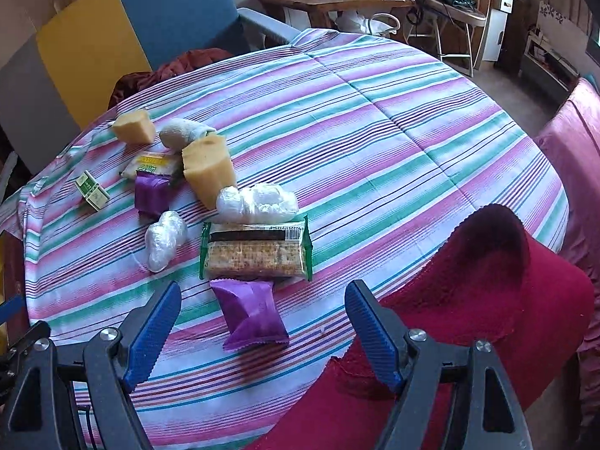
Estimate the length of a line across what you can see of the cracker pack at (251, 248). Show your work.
Physical span: about 10.5 cm
Edge pixels: (200, 248), (311, 248)
Span in the image = 311 - 200 = 111 px
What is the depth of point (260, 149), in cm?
32.2
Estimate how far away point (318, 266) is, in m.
0.224
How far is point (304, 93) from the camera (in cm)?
37.2
